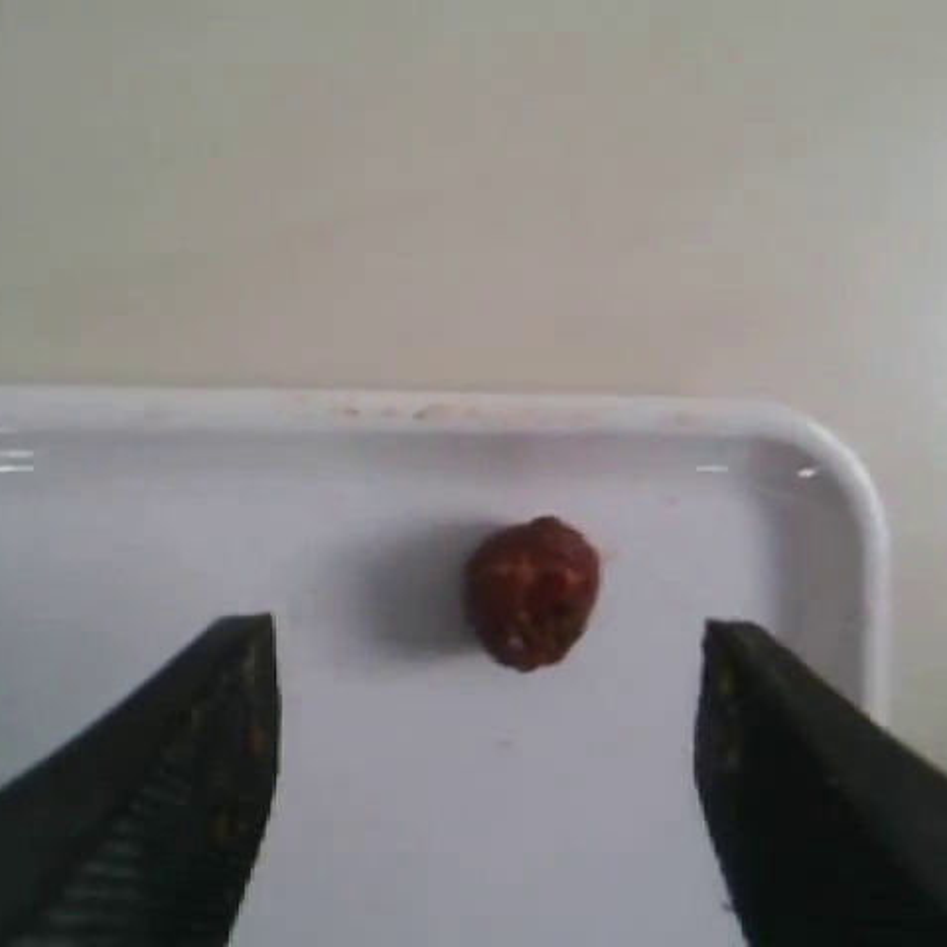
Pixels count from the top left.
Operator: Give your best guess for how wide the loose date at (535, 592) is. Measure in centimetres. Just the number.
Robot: 2.6
